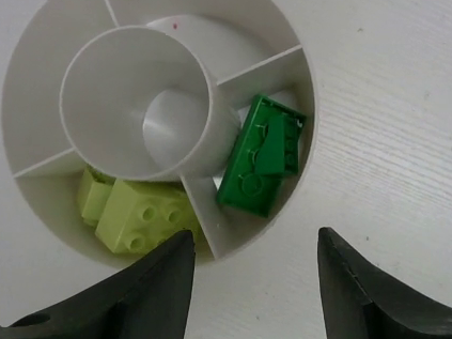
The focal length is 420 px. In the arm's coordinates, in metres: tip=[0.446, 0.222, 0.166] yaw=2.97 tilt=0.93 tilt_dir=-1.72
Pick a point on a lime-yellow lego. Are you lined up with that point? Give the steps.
Lime-yellow lego: at (143, 213)
Going straight down, the gripper lands at: (262, 232)
Gap right in the picture ≈ -0.055 m
Gap up in the picture ≈ 0.009 m
Picture right, in the arm's axes = (cos(yaw), sin(yaw)) = (cos(2.97), sin(2.97)) = (-0.985, 0.171)
Picture up, in the arm's axes = (-sin(yaw), cos(yaw)) = (-0.171, -0.985)
Move = gap right × picture right + gap up × picture up = -0.055 × (-0.985, 0.171) + 0.009 × (-0.171, -0.985) = (0.053, -0.018) m
Target = tip + move = (0.446, 0.222) + (0.053, -0.018) = (0.499, 0.204) m
Distance to move = √(0.053² + (-0.018)²) = 0.056 m
Lined up (within 0.02 m)? 0.056 ≥ 0.02, so no
